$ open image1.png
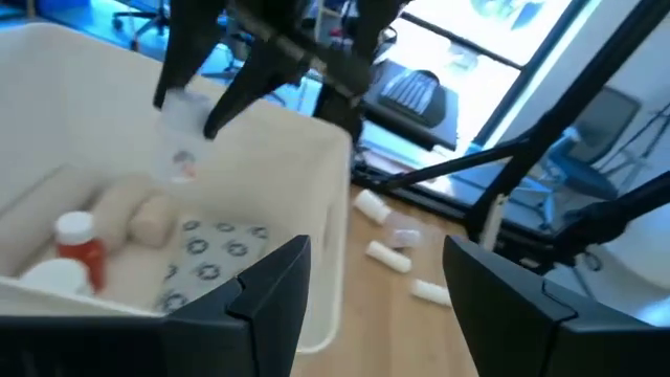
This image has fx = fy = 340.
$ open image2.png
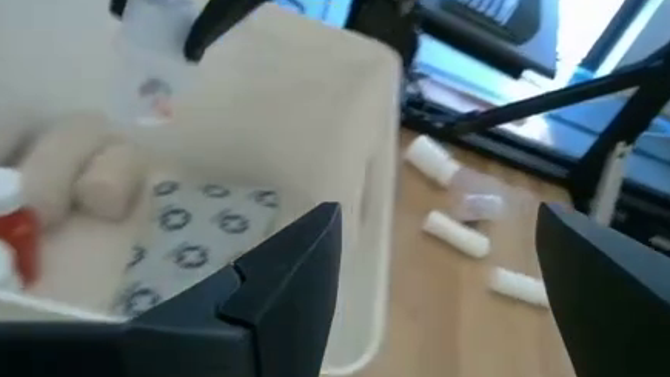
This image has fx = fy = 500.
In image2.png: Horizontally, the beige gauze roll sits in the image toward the left.
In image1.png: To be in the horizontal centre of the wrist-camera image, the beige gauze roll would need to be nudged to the right.
